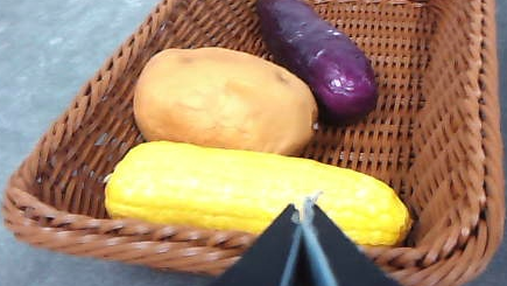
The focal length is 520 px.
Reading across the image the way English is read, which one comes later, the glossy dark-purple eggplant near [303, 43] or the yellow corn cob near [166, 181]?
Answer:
the glossy dark-purple eggplant
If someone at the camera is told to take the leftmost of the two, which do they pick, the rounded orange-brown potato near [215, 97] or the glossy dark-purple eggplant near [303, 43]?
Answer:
the rounded orange-brown potato
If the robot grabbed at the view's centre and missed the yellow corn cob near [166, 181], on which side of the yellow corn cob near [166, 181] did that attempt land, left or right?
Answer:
right
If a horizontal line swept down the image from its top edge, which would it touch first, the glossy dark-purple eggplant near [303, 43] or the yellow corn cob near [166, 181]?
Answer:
the glossy dark-purple eggplant
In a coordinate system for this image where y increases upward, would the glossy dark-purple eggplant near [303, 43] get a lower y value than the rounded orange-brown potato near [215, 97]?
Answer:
no
